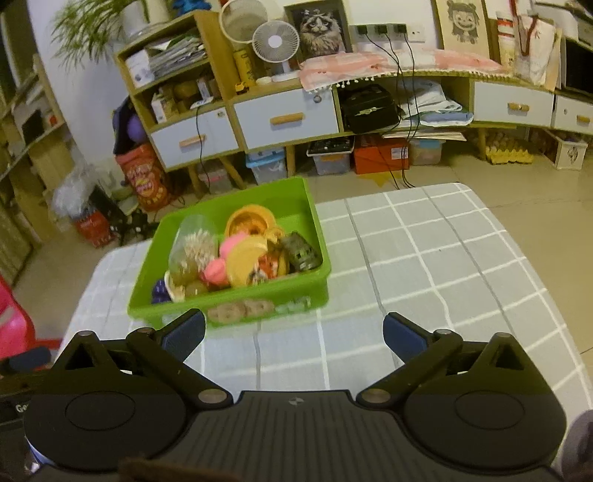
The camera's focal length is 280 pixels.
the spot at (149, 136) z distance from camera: 0.98 m
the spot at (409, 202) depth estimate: 0.42 m
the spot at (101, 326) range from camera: 0.36 m
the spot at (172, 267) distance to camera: 0.35 m
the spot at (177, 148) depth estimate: 1.02 m
